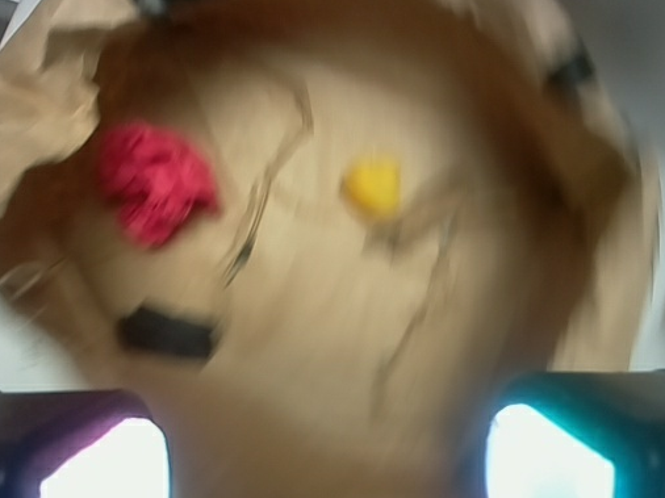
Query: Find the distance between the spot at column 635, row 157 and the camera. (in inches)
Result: Around 6.9 inches.
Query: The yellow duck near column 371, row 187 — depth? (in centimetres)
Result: Around 25.5 centimetres.
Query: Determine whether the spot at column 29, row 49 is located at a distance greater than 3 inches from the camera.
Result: Yep.
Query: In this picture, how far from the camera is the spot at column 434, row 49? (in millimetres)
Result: Around 240 millimetres.
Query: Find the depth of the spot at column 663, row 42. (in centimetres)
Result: Around 28.4 centimetres.
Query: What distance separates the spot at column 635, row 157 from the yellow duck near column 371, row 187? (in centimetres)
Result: Around 12.8 centimetres.
